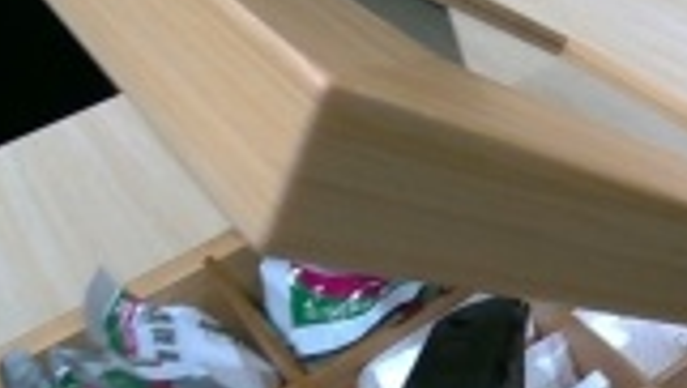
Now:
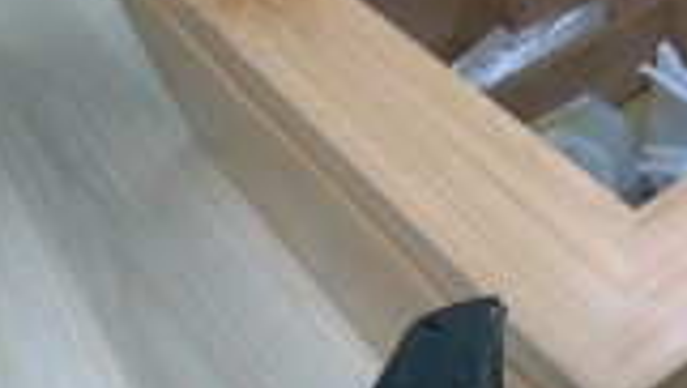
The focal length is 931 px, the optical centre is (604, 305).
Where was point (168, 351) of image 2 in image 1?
out of view
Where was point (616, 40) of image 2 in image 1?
out of view
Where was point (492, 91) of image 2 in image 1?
out of view
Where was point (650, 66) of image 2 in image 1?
out of view
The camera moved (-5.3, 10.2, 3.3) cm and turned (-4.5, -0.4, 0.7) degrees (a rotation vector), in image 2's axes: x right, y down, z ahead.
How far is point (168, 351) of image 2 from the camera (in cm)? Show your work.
In image 1: out of view, so can't triangulate
Estimated depth ≈ 24.2 cm
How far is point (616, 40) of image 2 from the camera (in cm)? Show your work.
In image 1: out of view, so can't triangulate
Estimated depth ≈ 18.3 cm
